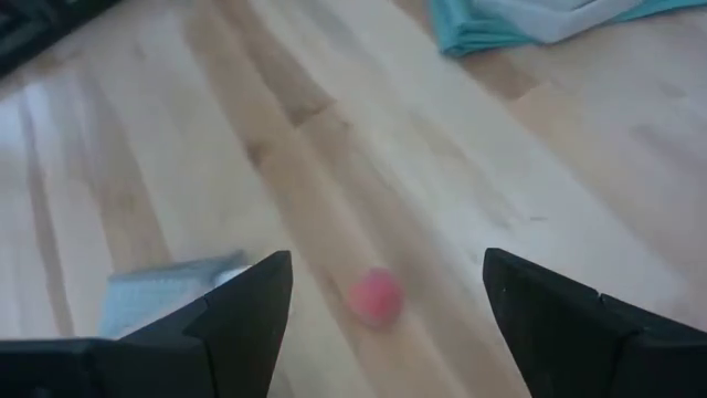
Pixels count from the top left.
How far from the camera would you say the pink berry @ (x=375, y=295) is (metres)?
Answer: Approximately 0.207 metres
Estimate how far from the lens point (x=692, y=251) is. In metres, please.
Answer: Approximately 0.196 metres
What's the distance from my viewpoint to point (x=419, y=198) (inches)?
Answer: Approximately 9.5 inches
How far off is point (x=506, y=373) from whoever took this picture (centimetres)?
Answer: Approximately 19.6 centimetres
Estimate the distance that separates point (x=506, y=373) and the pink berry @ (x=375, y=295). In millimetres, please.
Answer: Approximately 83 millimetres
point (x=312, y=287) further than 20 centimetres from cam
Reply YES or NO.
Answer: YES
